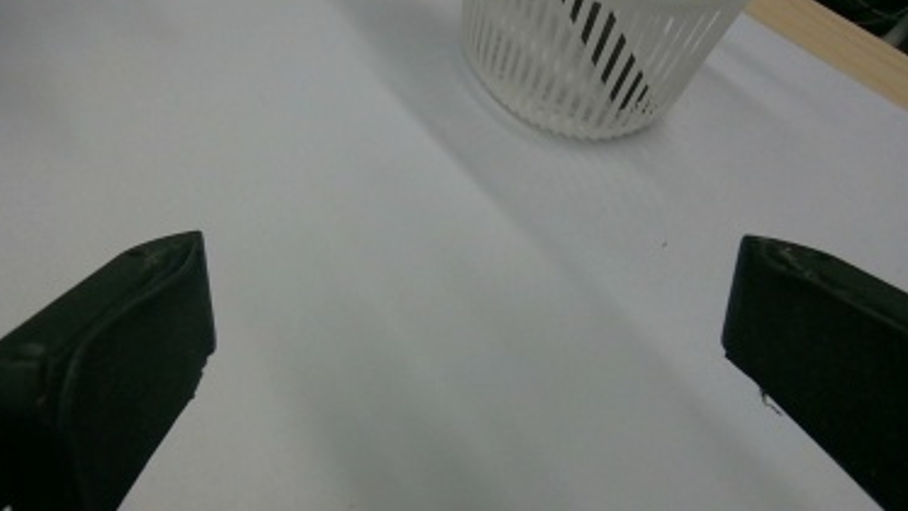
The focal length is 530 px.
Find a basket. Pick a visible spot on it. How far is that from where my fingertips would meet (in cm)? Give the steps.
Where the fingertips would meet: pixel (464, 249), depth ≈ 11.2 cm
Basket: pixel (592, 30), depth ≈ 21.6 cm
Ahead = object depth - fingertip depth = 21.6 - 11.2 = 10.4 cm
Right of the fingertips ≈ 6.1 cm
Down from the fingertips ≈ -8.4 cm
Straight-line distance = √(ahead² + right² + down²) = √(10.4² + 6.1² + (-8.4)²) = 14.7 cm
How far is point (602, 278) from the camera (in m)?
0.232
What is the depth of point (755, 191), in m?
0.263
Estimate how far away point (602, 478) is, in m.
0.187
